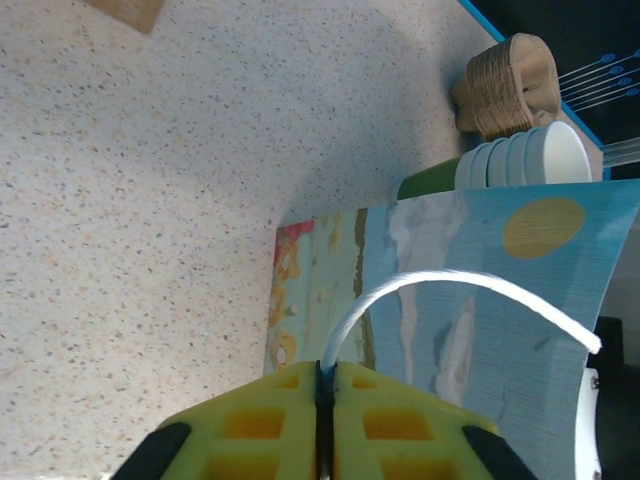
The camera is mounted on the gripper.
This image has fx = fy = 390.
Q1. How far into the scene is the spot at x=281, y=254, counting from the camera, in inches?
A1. The camera is 13.1 inches from the spot at x=281, y=254.

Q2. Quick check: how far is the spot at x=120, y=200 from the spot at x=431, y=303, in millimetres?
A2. Roughly 227 millimetres in a straight line.

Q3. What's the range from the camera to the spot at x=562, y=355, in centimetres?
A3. It's 12.9 centimetres away.

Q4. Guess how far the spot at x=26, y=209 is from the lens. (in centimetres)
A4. Approximately 24.7 centimetres.

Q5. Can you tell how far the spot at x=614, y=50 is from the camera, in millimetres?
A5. Close to 621 millimetres.

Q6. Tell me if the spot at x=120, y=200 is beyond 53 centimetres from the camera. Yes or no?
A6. no

